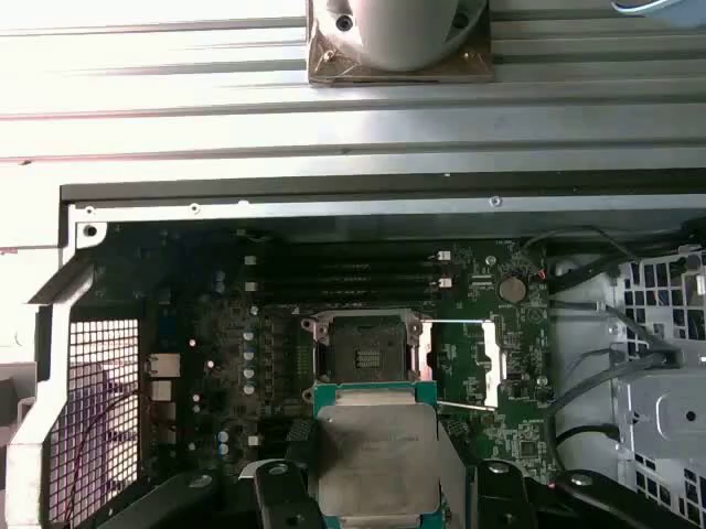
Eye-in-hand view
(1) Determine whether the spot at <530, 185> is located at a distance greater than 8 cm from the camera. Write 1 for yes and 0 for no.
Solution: 1
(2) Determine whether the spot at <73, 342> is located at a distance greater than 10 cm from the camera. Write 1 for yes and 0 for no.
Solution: 1
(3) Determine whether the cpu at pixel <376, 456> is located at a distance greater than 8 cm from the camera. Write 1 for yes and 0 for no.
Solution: 1
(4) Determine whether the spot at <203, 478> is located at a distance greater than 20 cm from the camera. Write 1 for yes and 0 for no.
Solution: 0
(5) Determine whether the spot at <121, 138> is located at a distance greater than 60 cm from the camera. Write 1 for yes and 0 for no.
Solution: 0
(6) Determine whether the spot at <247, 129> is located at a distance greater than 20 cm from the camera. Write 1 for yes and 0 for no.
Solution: 1
